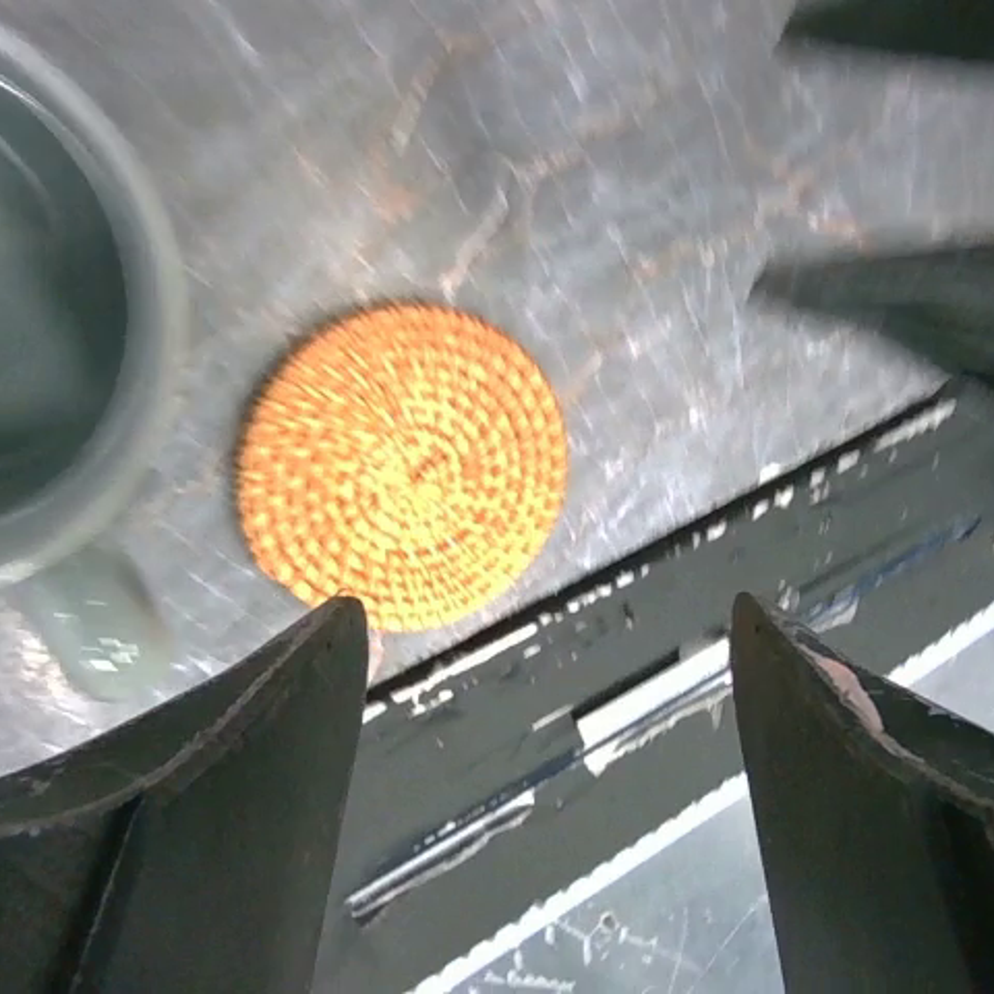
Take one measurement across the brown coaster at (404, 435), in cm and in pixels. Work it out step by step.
Actual size ≈ 9.9 cm
Edge pixels: (250, 413), (555, 515)
Size in the image = sqrt((555 - 250)^2 + (515 - 413)^2) = 322 px
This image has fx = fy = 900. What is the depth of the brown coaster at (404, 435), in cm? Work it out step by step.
Distance = focal length * actual size / size in the image = 900 * 9.9 / 322 = 27.7 cm
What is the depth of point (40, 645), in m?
0.23
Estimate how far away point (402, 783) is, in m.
0.30
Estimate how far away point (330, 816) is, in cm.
12.0
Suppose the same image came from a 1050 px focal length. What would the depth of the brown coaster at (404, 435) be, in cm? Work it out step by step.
Distance = focal length * actual size / size in the image = 1050 * 9.9 / 322 = 32.3 cm
